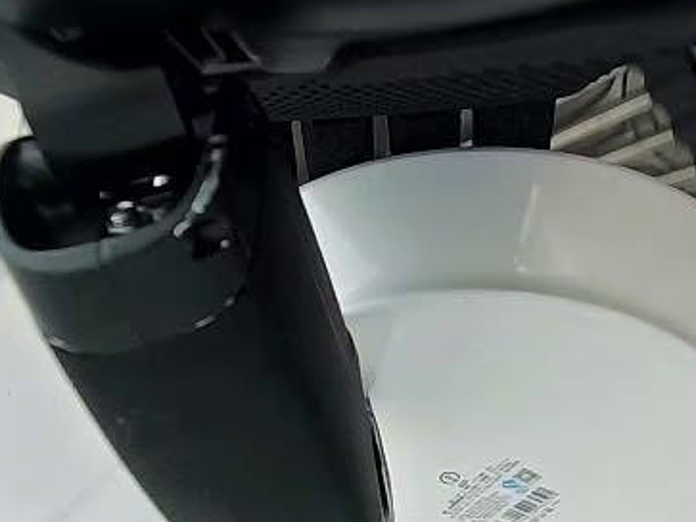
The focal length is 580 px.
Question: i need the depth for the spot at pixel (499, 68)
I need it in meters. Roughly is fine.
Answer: roughly 0.07 m

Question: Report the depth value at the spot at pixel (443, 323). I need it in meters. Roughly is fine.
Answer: roughly 0.13 m

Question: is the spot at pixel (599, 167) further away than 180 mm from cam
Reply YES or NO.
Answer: NO

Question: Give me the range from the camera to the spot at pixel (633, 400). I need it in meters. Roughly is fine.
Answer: roughly 0.14 m

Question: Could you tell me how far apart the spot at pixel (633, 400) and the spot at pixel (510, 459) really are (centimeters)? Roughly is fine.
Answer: roughly 4 cm

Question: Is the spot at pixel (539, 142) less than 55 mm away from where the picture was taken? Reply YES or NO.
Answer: NO

